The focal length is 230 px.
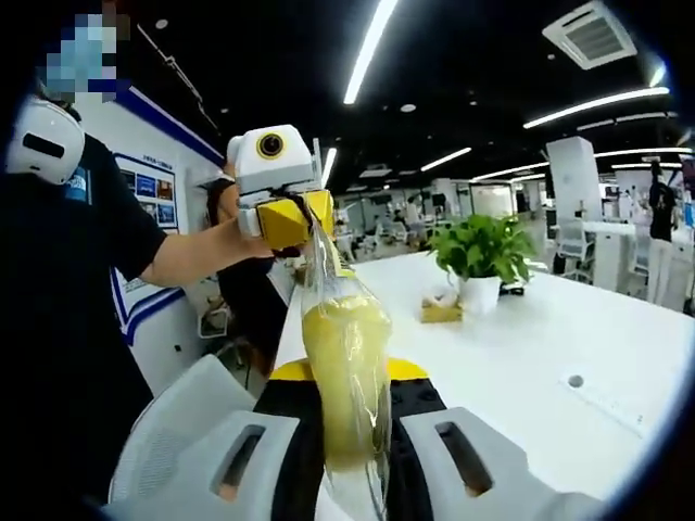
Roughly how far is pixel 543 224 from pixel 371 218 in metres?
4.194

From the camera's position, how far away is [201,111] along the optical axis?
1867mm

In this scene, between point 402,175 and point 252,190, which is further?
point 402,175

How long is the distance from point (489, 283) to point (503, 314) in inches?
4.91

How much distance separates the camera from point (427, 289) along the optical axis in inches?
38.57

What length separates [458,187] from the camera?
16.601 ft

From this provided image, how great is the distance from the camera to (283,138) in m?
0.198

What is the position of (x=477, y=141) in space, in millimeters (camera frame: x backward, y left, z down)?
(-4044, -2841, -2545)

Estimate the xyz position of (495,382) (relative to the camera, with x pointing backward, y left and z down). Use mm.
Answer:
(-342, -297, 256)

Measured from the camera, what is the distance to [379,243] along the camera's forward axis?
5668 millimetres

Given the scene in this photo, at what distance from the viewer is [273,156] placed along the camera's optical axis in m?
0.197

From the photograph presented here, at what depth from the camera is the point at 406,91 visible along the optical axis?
8.290ft

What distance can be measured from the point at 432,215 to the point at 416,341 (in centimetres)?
529.2

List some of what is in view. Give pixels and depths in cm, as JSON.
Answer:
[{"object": "yellow silicone block", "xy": [342, 375], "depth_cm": 7.7}, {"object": "white table", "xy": [521, 358], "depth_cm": 37.7}]

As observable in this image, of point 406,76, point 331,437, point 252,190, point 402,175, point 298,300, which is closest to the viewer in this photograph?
point 331,437

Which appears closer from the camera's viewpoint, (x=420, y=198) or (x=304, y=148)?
(x=304, y=148)

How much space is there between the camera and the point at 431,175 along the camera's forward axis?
5403mm

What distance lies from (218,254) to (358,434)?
0.937ft
